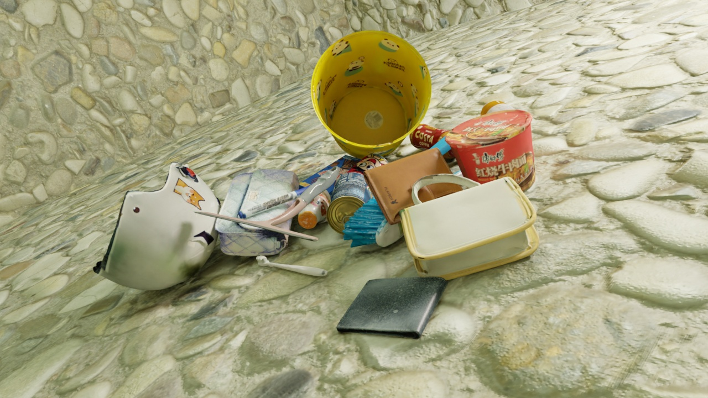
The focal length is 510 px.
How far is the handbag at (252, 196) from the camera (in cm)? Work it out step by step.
Edges: (257, 170), (257, 255)
True size parallel to the image plane ≈ 16.2 cm
Apparent size = 255 - 170 = 85 px
Depth = focal length * true size / apparent size = 510 * 16.2 / 85 = 97.2 cm
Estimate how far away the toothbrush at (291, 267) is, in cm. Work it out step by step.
Edges: (256, 259), (327, 273)
True size parallel to the image plane ≈ 11.9 cm
Apparent size = sqrt((327 - 256)^2 + (273 - 259)^2) = 72 px
Depth = focal length * true size / apparent size = 510 * 11.9 / 72 = 84.3 cm
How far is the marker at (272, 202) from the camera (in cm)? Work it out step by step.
Edges: (238, 215), (307, 188)
True size parallel to the image plane ≈ 13.3 cm
Apparent size = sqrt((307 - 238)^2 + (215 - 188)^2) = 74 px
Depth = focal length * true size / apparent size = 510 * 13.3 / 74 = 91.7 cm
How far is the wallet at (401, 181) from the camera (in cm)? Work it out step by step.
Edges: (376, 201), (447, 163)
True size parallel to the image plane ≈ 12.4 cm
Apparent size = sqrt((447 - 376)^2 + (201 - 163)^2) = 81 px
Depth = focal length * true size / apparent size = 510 * 12.4 / 81 = 78.1 cm
